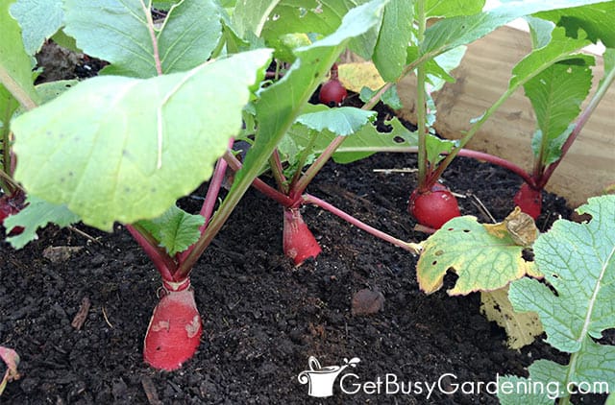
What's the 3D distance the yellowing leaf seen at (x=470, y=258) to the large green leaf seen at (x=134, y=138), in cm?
Just about 24.4 cm.
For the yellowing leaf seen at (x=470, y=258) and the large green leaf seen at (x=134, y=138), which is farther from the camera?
It's the yellowing leaf.
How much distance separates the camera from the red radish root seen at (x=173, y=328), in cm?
That's 46.1 cm.
